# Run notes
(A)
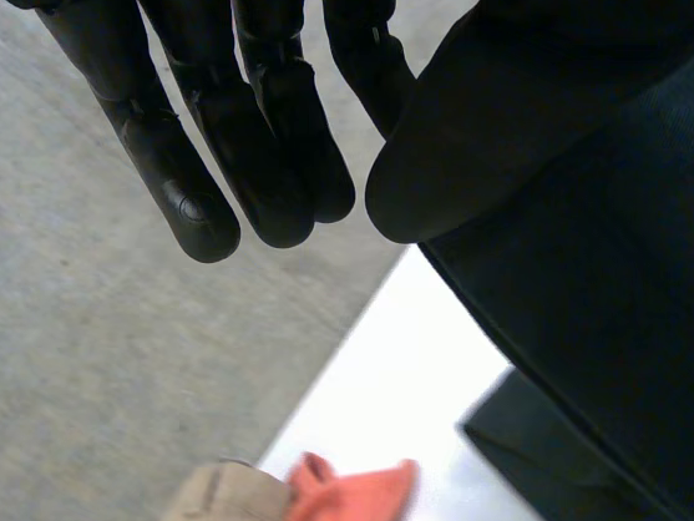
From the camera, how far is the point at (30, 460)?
50.6 centimeters

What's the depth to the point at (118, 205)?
55.1 centimeters

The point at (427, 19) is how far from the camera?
71.7 centimeters

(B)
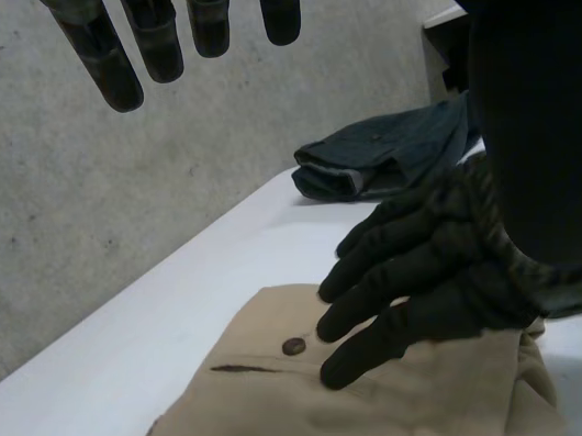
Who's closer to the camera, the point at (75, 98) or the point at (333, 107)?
the point at (75, 98)

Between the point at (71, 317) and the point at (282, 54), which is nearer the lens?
the point at (71, 317)

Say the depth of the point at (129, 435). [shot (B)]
36.5 centimeters

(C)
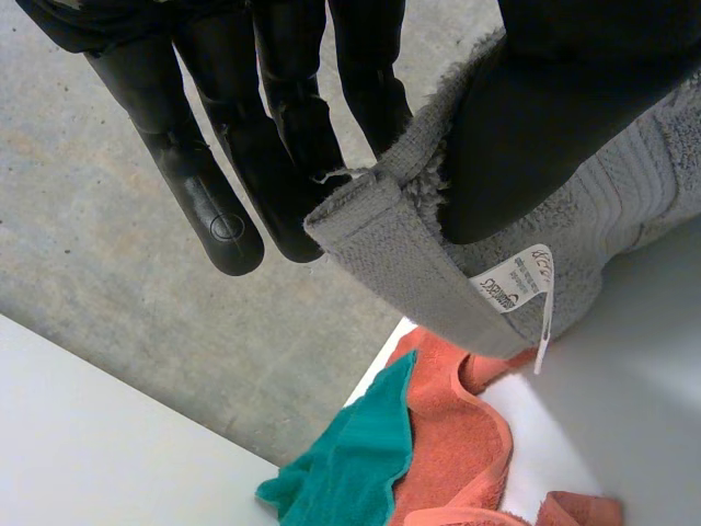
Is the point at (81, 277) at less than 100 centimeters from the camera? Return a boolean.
true

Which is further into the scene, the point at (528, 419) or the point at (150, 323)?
the point at (150, 323)

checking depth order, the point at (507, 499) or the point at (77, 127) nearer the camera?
the point at (507, 499)

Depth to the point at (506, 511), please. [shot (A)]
26.2 centimeters

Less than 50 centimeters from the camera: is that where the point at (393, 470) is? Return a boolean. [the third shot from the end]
true

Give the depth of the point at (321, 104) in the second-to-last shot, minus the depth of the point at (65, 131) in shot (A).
58.1 centimeters

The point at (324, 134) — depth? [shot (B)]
111.9 centimeters

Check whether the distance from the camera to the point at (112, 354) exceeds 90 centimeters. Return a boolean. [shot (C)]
false

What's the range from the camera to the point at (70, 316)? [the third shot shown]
62.1 centimeters

